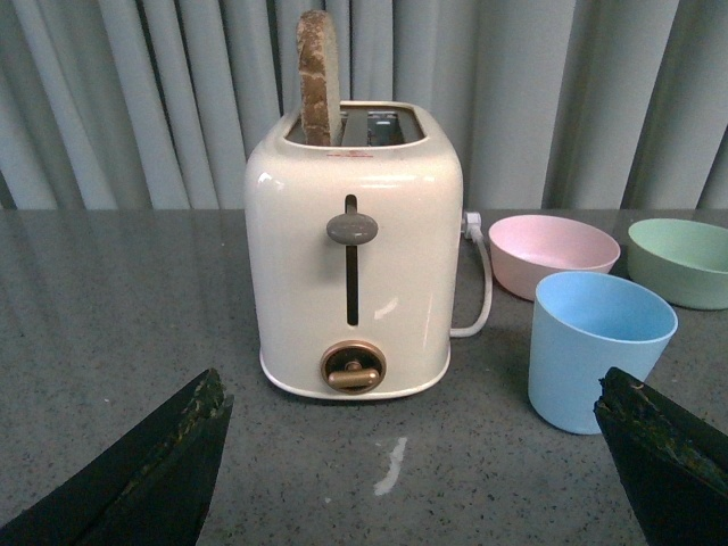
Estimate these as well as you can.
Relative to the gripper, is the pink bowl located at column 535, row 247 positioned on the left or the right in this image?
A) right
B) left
A)

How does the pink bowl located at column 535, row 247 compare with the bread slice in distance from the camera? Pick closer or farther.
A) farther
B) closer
A)

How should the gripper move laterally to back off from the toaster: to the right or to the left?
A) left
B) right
B)

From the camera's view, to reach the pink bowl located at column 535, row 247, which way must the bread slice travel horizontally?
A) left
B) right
B)

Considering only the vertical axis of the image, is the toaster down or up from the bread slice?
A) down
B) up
A)

